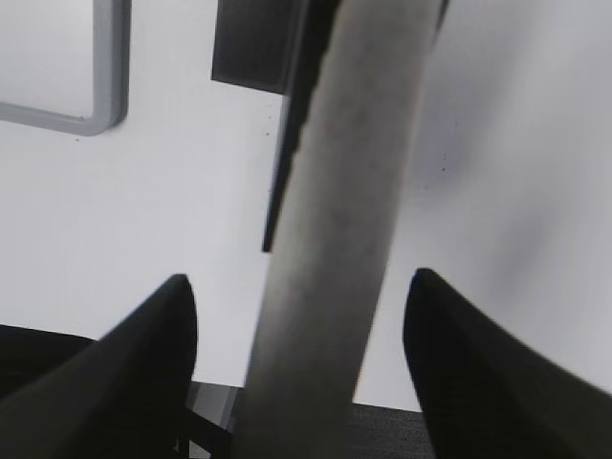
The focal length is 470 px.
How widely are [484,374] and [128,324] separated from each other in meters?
0.065

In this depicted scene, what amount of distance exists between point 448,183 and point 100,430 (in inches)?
7.28

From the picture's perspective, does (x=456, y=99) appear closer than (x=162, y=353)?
No

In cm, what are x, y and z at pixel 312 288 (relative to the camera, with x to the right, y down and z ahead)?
(0.1, 1.1, 7.0)

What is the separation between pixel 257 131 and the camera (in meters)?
0.205

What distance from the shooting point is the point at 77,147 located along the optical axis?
0.682 feet

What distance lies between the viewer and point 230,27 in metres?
0.179

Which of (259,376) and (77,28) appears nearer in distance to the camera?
(259,376)

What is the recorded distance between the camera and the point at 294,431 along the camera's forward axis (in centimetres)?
7.8

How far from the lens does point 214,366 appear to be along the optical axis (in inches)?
11.06

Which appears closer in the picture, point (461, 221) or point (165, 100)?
point (165, 100)

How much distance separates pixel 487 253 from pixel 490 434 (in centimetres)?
17.8

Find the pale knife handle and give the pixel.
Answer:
[339, 220]

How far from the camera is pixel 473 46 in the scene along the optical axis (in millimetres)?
187

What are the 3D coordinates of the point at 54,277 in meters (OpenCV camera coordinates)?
(-0.132, 0.034, 0.246)

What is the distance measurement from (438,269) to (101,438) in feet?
0.668

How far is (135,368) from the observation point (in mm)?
80

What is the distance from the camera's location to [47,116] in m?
0.194
